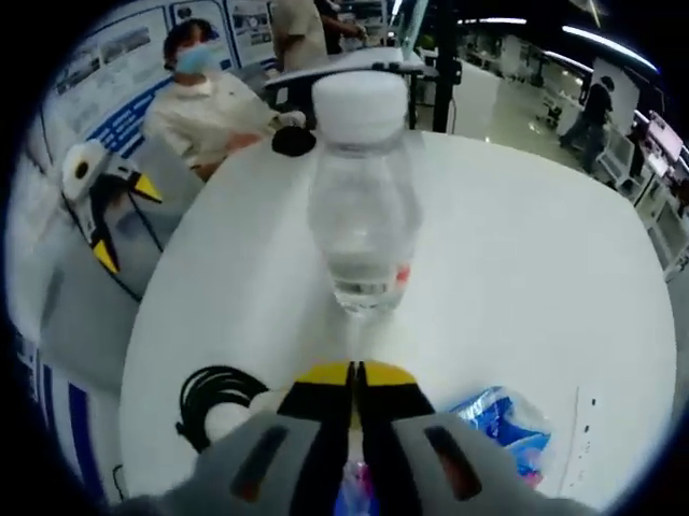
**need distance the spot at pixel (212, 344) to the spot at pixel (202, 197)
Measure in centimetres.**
~27.3 cm.

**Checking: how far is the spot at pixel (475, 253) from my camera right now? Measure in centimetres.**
~22.3 cm.

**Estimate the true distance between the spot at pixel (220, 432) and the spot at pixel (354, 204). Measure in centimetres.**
~23.1 cm.

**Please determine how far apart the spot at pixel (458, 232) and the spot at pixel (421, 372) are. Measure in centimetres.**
~15.9 cm.

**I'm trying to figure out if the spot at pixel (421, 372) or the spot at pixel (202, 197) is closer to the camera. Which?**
The spot at pixel (421, 372).

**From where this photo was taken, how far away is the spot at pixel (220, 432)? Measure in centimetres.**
~13.7 cm.

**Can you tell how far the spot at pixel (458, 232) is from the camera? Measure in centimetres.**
~24.0 cm.

